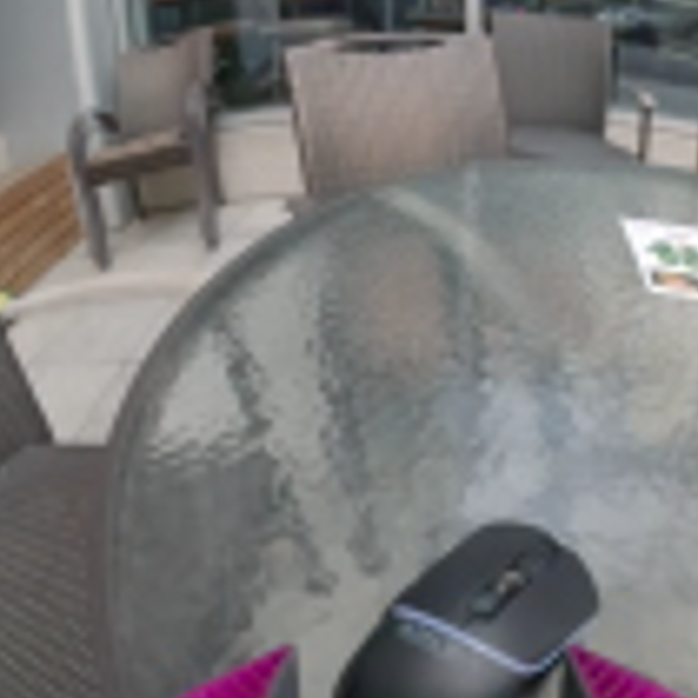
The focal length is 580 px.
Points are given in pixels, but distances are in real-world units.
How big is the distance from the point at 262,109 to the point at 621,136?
1.834 m

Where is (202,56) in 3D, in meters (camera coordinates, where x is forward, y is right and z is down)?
(2.493, -0.735, -1.427)

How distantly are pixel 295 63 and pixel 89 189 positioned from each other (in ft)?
5.092

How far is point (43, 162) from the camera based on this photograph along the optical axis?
259.5 centimetres

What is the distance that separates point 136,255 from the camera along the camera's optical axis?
8.518ft

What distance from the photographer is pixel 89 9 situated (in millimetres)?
2345

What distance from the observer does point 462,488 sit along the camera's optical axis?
27.0 centimetres

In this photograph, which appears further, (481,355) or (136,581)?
(481,355)

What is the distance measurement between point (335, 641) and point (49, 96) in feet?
10.407

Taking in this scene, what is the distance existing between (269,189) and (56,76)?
136.1 cm

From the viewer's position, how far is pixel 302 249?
514 millimetres

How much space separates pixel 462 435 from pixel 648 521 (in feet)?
0.351

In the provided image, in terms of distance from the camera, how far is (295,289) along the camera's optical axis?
1.487 ft

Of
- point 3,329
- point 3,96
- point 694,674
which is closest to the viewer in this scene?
point 694,674

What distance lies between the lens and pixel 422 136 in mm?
1254

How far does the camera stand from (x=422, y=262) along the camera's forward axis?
18.49 inches

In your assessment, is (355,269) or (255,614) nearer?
(255,614)

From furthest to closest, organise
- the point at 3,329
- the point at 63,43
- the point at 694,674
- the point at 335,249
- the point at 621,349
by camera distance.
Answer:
the point at 63,43 → the point at 3,329 → the point at 335,249 → the point at 621,349 → the point at 694,674

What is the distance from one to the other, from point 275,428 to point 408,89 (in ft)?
3.661

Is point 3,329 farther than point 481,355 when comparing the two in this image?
Yes

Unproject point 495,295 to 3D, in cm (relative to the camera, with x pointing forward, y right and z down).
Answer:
(41.6, 10.5, -4.1)

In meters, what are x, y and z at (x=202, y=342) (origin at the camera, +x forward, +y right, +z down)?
(0.407, -0.104, -0.007)

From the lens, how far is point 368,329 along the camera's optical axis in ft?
1.298
